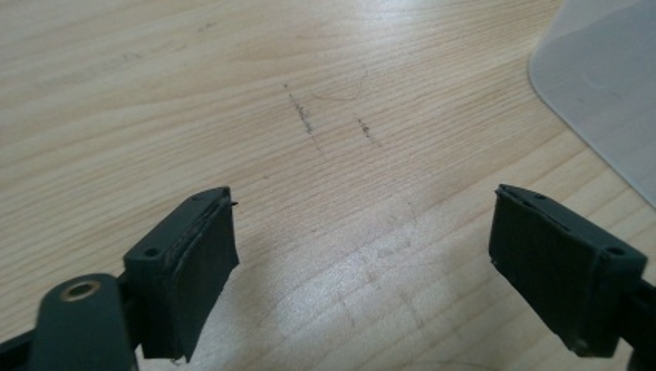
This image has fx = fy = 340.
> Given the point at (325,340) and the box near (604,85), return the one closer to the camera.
point at (325,340)
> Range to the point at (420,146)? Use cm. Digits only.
13.3
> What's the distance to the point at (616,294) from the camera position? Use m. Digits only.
0.063
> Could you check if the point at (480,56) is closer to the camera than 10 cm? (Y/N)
N
